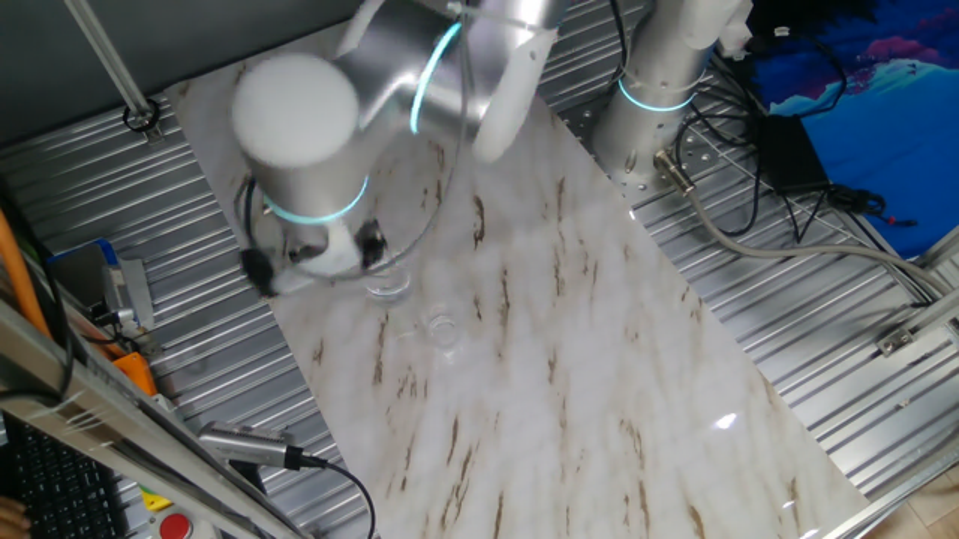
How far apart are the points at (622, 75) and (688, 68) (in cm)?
11.1
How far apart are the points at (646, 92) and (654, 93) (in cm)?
1.2
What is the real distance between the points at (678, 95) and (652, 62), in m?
0.080
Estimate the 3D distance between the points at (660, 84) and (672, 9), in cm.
13.6
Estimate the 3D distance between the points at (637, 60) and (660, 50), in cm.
4.8
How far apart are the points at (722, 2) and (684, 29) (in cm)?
5.8
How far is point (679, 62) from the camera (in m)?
0.991
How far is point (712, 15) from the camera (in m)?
0.912
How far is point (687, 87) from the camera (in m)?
1.049
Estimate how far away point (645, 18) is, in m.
0.989
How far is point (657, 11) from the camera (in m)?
0.950
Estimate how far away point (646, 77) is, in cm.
103.4
